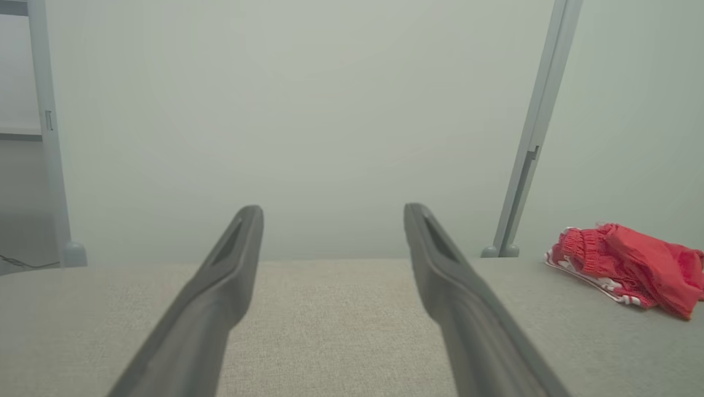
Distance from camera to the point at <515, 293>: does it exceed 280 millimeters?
yes
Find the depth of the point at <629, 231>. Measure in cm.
about 53.1 centimeters
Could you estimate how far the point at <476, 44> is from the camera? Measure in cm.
about 73.0 centimeters
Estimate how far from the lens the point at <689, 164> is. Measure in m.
about 1.003 meters
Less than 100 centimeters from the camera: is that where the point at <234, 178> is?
yes
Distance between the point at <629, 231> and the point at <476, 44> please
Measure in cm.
about 44.4 centimeters
